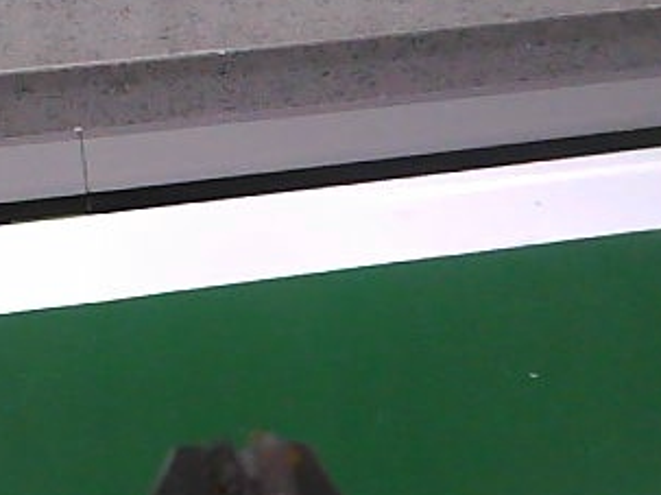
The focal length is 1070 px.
[INFO] the green conveyor belt at (258, 393) depth (from camera) (cm): 40
[INFO] the spot at pixel (332, 16) minus the spot at pixel (426, 273) depth (cm): 14
[INFO] the spot at pixel (51, 134) depth value (cm): 57
[INFO] closer to camera (the spot at pixel (260, 44) vs the spot at pixel (507, 256)): spot at pixel (507, 256)
[INFO] d(the spot at pixel (332, 16), the green conveyor belt at (258, 393)) (cm): 27
[INFO] distance camera to the spot at pixel (380, 352) (cm): 42
